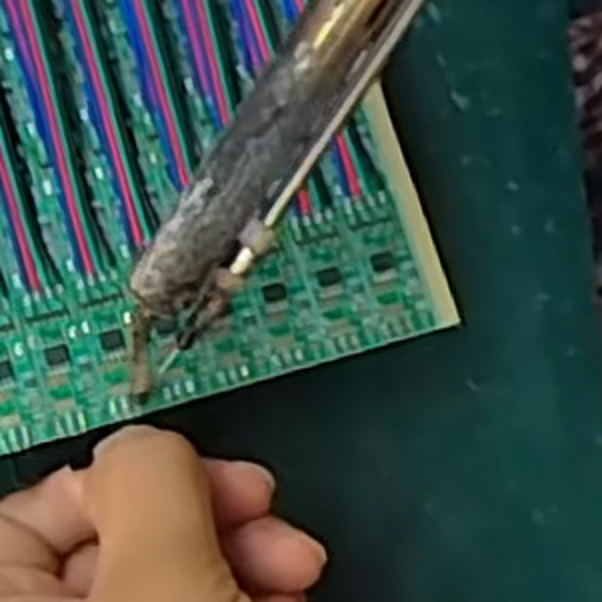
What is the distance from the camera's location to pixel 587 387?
30.5 centimetres

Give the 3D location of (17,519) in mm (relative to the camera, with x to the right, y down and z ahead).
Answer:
(-59, 45, 258)

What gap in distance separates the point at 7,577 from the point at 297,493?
0.251 feet

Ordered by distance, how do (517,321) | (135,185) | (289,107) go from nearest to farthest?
1. (289,107)
2. (135,185)
3. (517,321)

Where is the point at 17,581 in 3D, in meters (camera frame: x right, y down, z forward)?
(-0.055, 0.054, 0.241)

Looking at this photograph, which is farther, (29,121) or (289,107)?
(29,121)

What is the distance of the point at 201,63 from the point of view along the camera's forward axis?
28.6 centimetres

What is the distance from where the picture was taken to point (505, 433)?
300 millimetres

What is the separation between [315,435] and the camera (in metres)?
0.298

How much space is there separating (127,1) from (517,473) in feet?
0.457

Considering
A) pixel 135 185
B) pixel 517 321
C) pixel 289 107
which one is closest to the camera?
pixel 289 107

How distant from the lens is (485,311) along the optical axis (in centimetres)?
30.8

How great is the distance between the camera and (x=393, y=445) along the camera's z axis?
0.979 ft

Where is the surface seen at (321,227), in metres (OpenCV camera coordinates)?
(0.004, -0.016, 0.278)

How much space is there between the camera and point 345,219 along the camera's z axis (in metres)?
0.279

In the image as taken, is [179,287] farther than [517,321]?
No

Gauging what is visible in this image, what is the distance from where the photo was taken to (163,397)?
26.6cm

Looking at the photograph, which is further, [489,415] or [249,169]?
[489,415]

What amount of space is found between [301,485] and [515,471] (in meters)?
0.050

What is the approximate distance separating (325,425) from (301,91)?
0.316 ft

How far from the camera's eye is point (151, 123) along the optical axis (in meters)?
0.281

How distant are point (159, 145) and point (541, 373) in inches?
4.09
